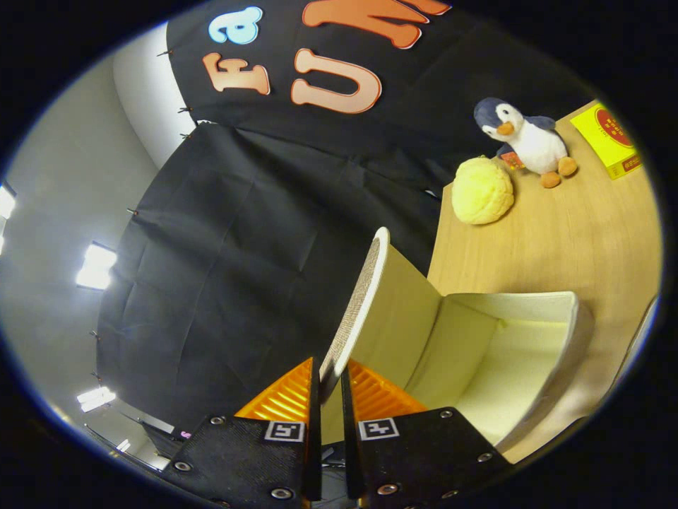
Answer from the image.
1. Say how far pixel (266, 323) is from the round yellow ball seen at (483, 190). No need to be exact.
92 cm.
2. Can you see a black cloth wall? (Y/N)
Y.
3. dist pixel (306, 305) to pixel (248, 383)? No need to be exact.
51 cm.
